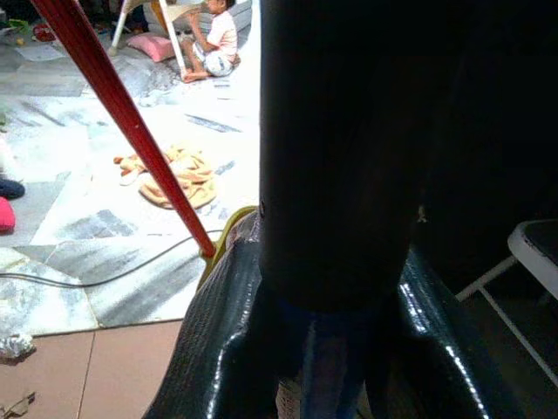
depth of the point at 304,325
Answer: 62 millimeters
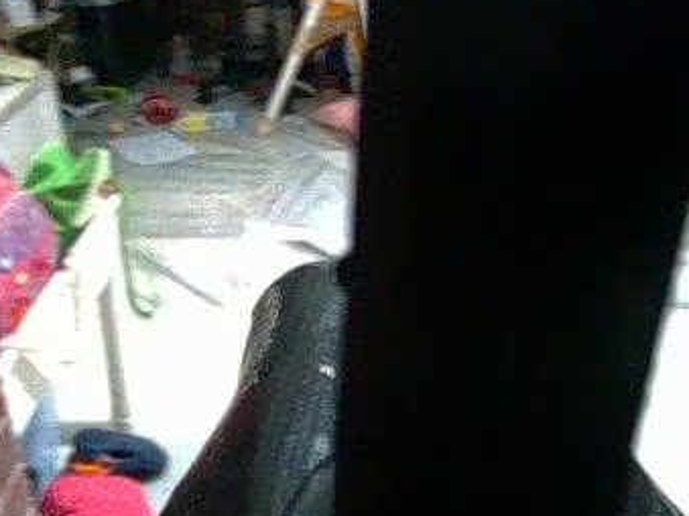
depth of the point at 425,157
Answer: 53 millimeters
